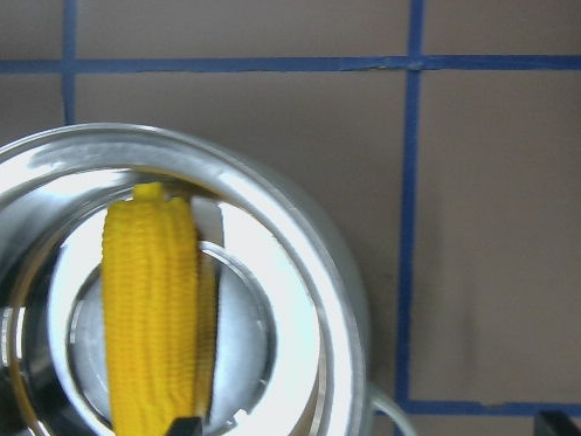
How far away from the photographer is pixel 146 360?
30.4 centimetres

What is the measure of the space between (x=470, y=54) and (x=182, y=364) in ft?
0.90

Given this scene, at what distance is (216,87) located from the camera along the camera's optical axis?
39.0 cm

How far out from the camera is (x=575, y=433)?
0.12m

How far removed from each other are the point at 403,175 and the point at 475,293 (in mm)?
94

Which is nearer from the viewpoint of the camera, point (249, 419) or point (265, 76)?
point (249, 419)

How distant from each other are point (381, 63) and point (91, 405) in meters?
0.30

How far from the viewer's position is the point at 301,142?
378 mm

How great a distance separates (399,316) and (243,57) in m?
0.21

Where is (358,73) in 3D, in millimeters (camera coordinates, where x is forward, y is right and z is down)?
(374, 47, -100)

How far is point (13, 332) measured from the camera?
34.6cm

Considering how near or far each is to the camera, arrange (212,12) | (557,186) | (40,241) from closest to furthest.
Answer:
(40,241)
(557,186)
(212,12)

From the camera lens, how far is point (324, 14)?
380 millimetres

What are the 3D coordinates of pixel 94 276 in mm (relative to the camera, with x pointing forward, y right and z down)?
(360, -127, 38)

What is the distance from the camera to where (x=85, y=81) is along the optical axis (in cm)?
40.2

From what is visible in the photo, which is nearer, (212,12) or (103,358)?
(103,358)

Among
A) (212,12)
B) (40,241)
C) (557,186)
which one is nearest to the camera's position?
(40,241)

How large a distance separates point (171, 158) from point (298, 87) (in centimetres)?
14.5

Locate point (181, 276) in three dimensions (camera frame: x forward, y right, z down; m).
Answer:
(0.310, -0.061, 0.033)

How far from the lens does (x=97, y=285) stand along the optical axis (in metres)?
0.36

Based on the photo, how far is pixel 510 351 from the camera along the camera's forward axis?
0.36 metres

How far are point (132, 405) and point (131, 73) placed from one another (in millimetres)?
228

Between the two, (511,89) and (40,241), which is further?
(511,89)
